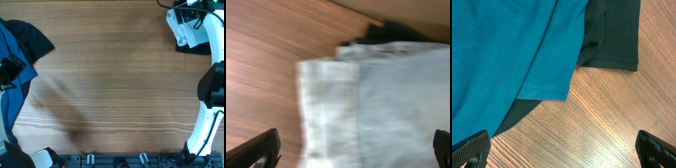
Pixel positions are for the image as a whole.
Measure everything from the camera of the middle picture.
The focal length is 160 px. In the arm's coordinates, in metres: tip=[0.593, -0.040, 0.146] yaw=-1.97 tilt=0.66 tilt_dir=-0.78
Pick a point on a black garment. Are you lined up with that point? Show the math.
Black garment: at (389, 32)
Going straight down, the gripper lands at: (332, 119)
Error right in the image: about 0.080 m
Error up in the image: about 0.134 m
Image right, in the arm's axes = (cos(yaw), sin(yaw)) = (cos(-1.97), sin(-1.97)) = (-0.389, -0.921)
Image up, in the arm's axes = (-sin(yaw), cos(yaw)) = (0.921, -0.389)
Move = error right * image right + error up * image up = 0.080 * (-0.389, -0.921) + 0.134 * (0.921, -0.389) = (0.092, -0.126) m
Target = tip + move = (0.593, -0.040) + (0.092, -0.126) = (0.685, -0.166) m
Distance to move = sqrt(0.092^2 + (-0.126)^2) = 0.156 m
Lined up (within 0.02 m)? 0.156 >= 0.02, so no
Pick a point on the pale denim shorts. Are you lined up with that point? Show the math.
Pale denim shorts: at (416, 98)
Going straight down, the gripper lands at: (332, 119)
Error right in the image: about 0.100 m
Error up in the image: about 0.029 m
Image right, in the arm's axes = (cos(yaw), sin(yaw)) = (cos(-1.97), sin(-1.97)) = (-0.389, -0.921)
Image up, in the arm's axes = (-sin(yaw), cos(yaw)) = (0.921, -0.389)
Move = error right * image right + error up * image up = 0.100 * (-0.389, -0.921) + 0.029 * (0.921, -0.389) = (-0.012, -0.103) m
Target = tip + move = (0.593, -0.040) + (-0.012, -0.103) = (0.581, -0.143) m
Distance to move = sqrt((-0.012)^2 + (-0.103)^2) = 0.104 m
Lined up (within 0.02 m)? 0.104 >= 0.02, so no
